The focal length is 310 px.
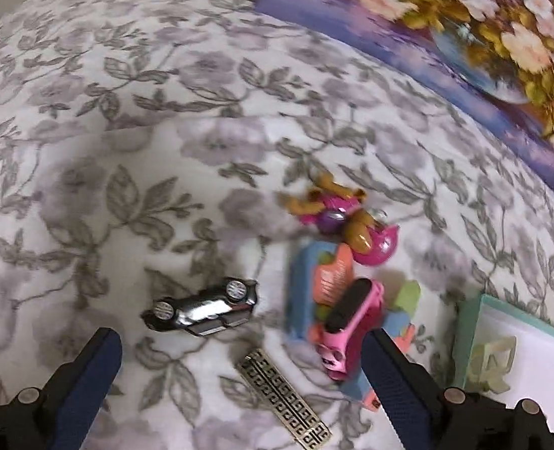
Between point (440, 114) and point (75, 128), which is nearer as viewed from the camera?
point (75, 128)

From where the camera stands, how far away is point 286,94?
0.293m

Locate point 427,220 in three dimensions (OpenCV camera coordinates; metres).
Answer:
(0.140, -0.006, 0.263)

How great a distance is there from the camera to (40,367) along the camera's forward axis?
0.151m

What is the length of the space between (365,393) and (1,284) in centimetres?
27.4

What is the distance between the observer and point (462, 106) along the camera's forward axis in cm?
35.9

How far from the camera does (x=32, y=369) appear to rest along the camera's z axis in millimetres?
148

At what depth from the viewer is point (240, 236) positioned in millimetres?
222

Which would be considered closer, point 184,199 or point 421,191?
point 184,199

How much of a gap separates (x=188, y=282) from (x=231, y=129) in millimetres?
132

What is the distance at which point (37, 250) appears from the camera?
183 millimetres

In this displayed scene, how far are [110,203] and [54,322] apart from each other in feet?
0.329

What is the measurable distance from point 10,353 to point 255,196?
0.745 feet

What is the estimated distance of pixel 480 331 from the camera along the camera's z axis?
0.230 m

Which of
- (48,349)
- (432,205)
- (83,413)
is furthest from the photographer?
(432,205)

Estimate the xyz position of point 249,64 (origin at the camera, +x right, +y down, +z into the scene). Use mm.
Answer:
(-25, -176, 305)

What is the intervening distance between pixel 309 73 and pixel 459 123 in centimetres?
21.0

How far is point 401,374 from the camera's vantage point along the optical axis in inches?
3.25

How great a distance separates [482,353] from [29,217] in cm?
38.1

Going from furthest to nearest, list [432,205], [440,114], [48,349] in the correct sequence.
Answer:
1. [440,114]
2. [432,205]
3. [48,349]

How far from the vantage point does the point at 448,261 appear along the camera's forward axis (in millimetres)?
251

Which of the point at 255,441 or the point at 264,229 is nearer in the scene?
the point at 255,441

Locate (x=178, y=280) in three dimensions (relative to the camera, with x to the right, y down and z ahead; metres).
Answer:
(-0.067, 0.038, 0.200)
